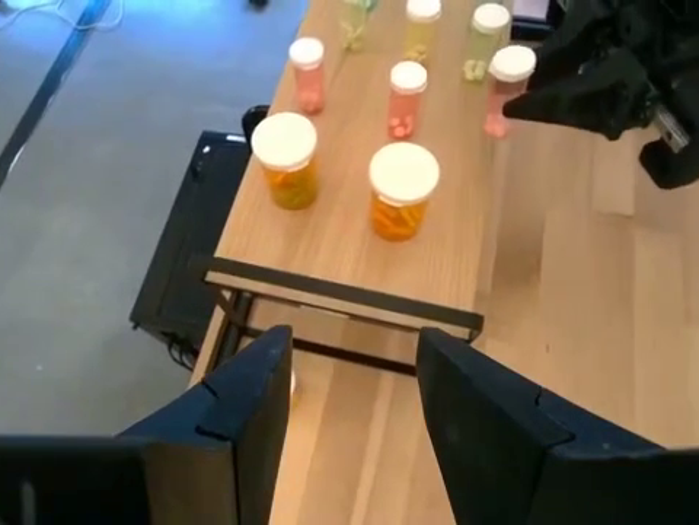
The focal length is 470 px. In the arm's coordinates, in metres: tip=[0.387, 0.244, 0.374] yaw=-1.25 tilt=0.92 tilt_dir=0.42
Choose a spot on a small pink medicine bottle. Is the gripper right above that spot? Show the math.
Small pink medicine bottle: at (511, 66)
Where the gripper would land: (379, 507)
Error right in the image ~ 0.112 m
Error up in the image ~ 0.245 m
Image right, in the arm's axes = (cos(yaw), sin(yaw)) = (cos(-1.25), sin(-1.25)) = (0.315, -0.949)
Image up, in the arm's axes = (-sin(yaw), cos(yaw)) = (0.949, 0.315)
Move = error right * image right + error up * image up = 0.112 * (0.315, -0.949) + 0.245 * (0.949, 0.315) = (0.268, -0.029) m
Goal = tip + move = (0.387, 0.244) + (0.268, -0.029) = (0.655, 0.215) m
Distance to move = sqrt(0.268**2 + (-0.029)**2) = 0.270 m
Lined up (within 0.02 m)? 0.270 >= 0.02, so no
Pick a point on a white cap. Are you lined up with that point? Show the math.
White cap: at (405, 166)
Where the gripper would land: (379, 507)
Error right in the image ~ 0.035 m
Error up in the image ~ 0.187 m
Image right, in the arm's axes = (cos(yaw), sin(yaw)) = (cos(-1.25), sin(-1.25)) = (0.315, -0.949)
Image up, in the arm's axes = (-sin(yaw), cos(yaw)) = (0.949, 0.315)
Move = error right * image right + error up * image up = 0.035 * (0.315, -0.949) + 0.187 * (0.949, 0.315) = (0.188, 0.026) m
Goal = tip + move = (0.387, 0.244) + (0.188, 0.026) = (0.575, 0.270) m
Distance to move = sqrt(0.188**2 + 0.026**2) = 0.190 m
Lined up (within 0.02 m)? 0.190 >= 0.02, so no
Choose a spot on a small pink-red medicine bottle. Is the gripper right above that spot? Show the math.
Small pink-red medicine bottle: at (305, 51)
Where the gripper would land: (379, 507)
Error right in the image ~ -0.034 m
Error up in the image ~ 0.307 m
Image right, in the arm's axes = (cos(yaw), sin(yaw)) = (cos(-1.25), sin(-1.25)) = (0.315, -0.949)
Image up, in the arm's axes = (-sin(yaw), cos(yaw)) = (0.949, 0.315)
Move = error right * image right + error up * image up = -0.034 * (0.315, -0.949) + 0.307 * (0.949, 0.315) = (0.281, 0.129) m
Goal = tip + move = (0.387, 0.244) + (0.281, 0.129) = (0.668, 0.373) m
Distance to move = sqrt(0.281**2 + 0.129**2) = 0.309 m
Lined up (within 0.02 m)? 0.309 >= 0.02, so no
